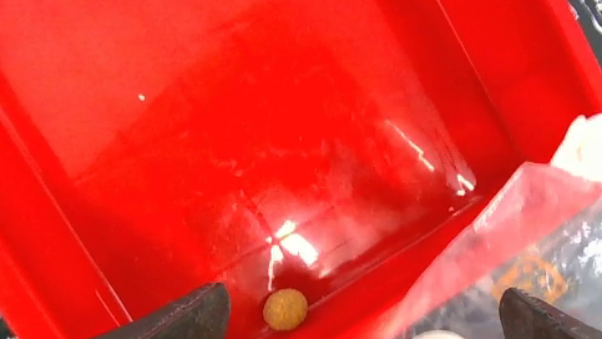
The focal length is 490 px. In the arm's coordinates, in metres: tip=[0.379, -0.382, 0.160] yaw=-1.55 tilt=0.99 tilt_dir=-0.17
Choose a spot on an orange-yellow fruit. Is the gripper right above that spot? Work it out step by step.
Orange-yellow fruit: pixel (284, 309)
Where the gripper would land: (303, 295)
Error right in the picture ≈ -0.010 m
Error up in the picture ≈ -0.008 m
Picture right, in the arm's axes = (cos(yaw), sin(yaw)) = (cos(-1.55), sin(-1.55)) = (0.021, -1.000)
Picture up, in the arm's axes = (-sin(yaw), cos(yaw)) = (1.000, 0.021)
Move = error right × picture right + error up × picture up = -0.010 × (0.021, -1.000) + (-0.008) × (1.000, 0.021) = (-0.008, 0.010) m
New position = tip + move = (0.379, -0.382) + (-0.008, 0.010) = (0.371, -0.372) m
Length of the move = √((-0.008)² + 0.010²) = 0.013 m
Lined up (within 0.02 m)? 0.013 < 0.02, so yes
